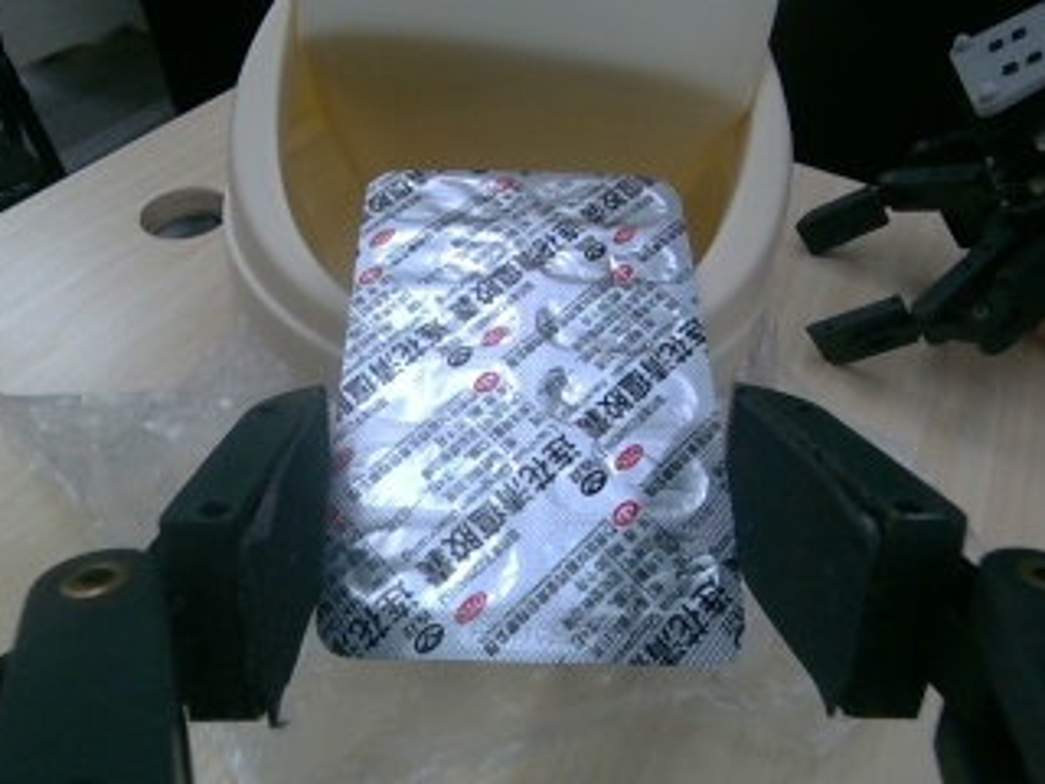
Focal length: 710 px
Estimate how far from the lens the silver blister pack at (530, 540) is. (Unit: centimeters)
About 9.3cm.
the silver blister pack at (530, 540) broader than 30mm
Yes.
